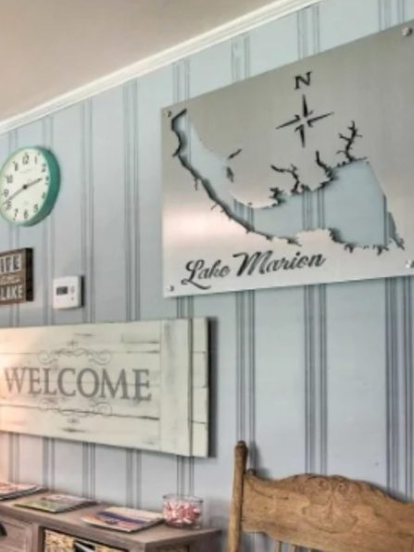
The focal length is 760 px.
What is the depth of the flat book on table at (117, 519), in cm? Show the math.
Endpoints: (90, 514), (159, 524)
True size ≈ 19.1 cm
Apparent size = sqrt((159 - 90)^2 + (524 - 514)^2) = 70 px
Distance from the camera = focal length * true size / apparent size = 760 * 19.1 / 70 = 207.4 cm
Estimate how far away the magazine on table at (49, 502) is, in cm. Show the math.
Endpoints: (13, 503), (95, 502)
True size ≈ 24.8 cm
Apparent size = sqrt((95 - 13)^2 + (503 - 502)^2) = 82 px
Distance from the camera = focal length * true size / apparent size = 760 * 24.8 / 82 = 229.9 cm
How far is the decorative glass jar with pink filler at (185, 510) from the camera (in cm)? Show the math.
Endpoints: (162, 510), (202, 510)
True size ≈ 10.9 cm
Apparent size = 202 - 162 = 40 px
Distance from the camera = focal length * true size / apparent size = 760 * 10.9 / 40 = 207.1 cm
